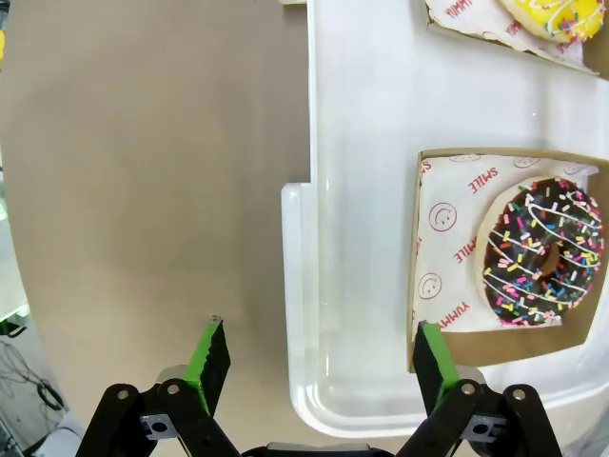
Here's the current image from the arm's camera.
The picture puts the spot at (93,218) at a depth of 218 mm.
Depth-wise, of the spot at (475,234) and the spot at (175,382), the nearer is the spot at (175,382).
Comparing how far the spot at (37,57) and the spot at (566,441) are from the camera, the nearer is the spot at (37,57).
